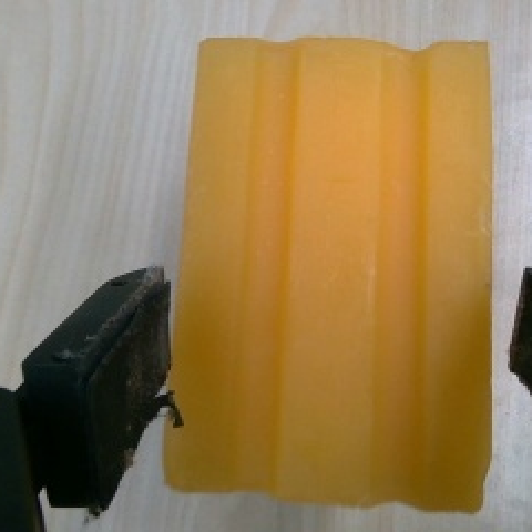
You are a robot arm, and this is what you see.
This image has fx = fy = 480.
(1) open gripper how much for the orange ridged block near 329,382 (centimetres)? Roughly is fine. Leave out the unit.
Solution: 7
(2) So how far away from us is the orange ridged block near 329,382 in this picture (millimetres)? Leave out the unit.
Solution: 104
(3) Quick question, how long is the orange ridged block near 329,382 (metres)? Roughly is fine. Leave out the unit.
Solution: 0.11
